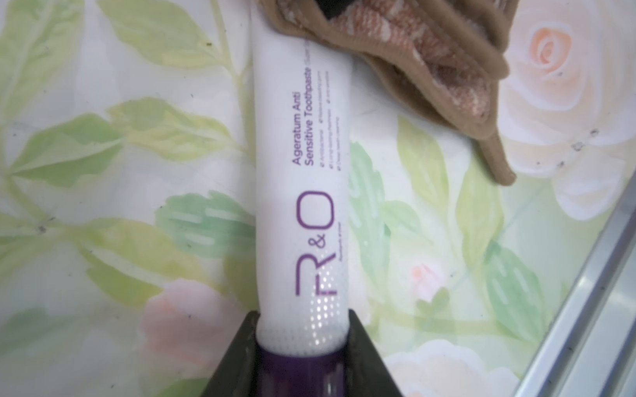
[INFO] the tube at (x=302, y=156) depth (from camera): 0.089 m
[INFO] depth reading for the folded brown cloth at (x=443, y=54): 0.104 m
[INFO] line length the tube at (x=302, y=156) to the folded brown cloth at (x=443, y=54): 0.070 m
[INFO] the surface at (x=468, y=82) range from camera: 0.112 m
